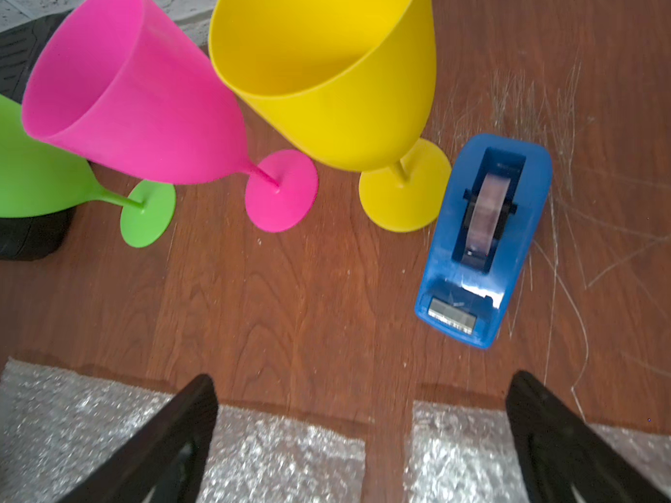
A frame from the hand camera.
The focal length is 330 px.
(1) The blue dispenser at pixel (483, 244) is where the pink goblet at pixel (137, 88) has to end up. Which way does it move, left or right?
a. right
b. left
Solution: a. right
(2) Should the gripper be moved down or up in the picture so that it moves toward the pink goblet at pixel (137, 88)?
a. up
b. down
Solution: a. up
